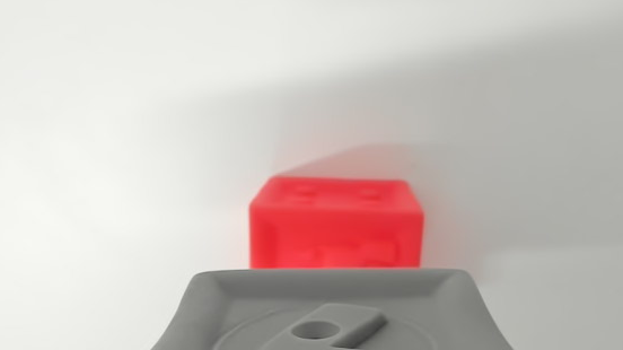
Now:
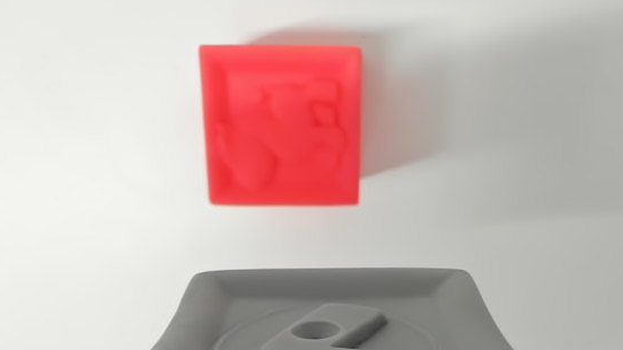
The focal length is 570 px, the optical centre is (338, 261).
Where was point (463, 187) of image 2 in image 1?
[513, 318]
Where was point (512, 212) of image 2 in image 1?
[564, 345]
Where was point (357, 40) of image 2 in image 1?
[407, 167]
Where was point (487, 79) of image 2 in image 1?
[544, 211]
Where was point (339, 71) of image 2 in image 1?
[398, 233]
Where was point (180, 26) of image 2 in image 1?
[219, 148]
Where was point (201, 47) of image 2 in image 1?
[250, 206]
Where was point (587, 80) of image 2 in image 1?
out of view
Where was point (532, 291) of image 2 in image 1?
out of view
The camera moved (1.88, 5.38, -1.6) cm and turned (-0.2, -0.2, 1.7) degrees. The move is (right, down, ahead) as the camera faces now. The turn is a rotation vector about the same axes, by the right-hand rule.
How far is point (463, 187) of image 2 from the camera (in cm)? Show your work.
In image 1: (513, 318)
Lens distortion: small
Corrected for the turn = (513, 318) rotated by (0.2, 0.2, -1.7) degrees = (517, 311)
Parallax in y = 311 - 187 = 124 px
Pixels from centre = 311 - 261 = 50 px
Depth = (focal length × move down - pixels from centre × move ahead) / parallax = (570 × 5.38 - 50 × (-1.6)) / 124 = (3066.6 - (-80)) / 124 = 3146.6 / 124 = 25.4 cm
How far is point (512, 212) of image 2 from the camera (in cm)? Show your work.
In image 1: (564, 345)
Lens distortion: small
Corrected for the turn = (564, 345) rotated by (0.2, 0.2, -1.7) degrees = (569, 336)
Parallax in y = 336 - 212 = 124 px
Pixels from centre = 336 - 261 = 75 px
Depth = (focal length × move down - pixels from centre × move ahead) / parallax = (570 × 5.38 - 75 × (-1.6)) / 124 = (3066.6 - (-120)) / 124 = 3186.6 / 124 = 25.7 cm
